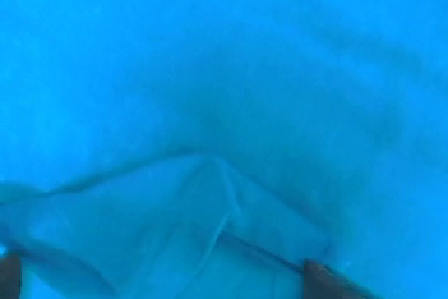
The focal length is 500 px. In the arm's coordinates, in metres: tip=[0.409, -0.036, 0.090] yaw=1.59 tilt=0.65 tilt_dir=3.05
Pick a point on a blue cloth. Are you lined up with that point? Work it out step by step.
Blue cloth: at (174, 100)
Spot straight below the gripper: (153, 208)
Error right in the picture: about 0.009 m
Error up in the picture: about 0.047 m
Picture right, in the arm's axes = (cos(yaw), sin(yaw)) = (cos(1.59), sin(1.59)) = (-0.019, 1.000)
Picture up, in the arm's axes = (-sin(yaw), cos(yaw)) = (-1.000, -0.019)
Move = error right * picture right + error up * picture up = 0.009 * (-0.019, 1.000) + 0.047 * (-1.000, -0.019) = (-0.047, 0.008) m
Goal = tip + move = (0.409, -0.036) + (-0.047, 0.008) = (0.362, -0.028) m
Length of the move = sqrt((-0.047)^2 + 0.008^2) = 0.048 m
Lined up (within 0.02 m)? 0.048 >= 0.02, so no
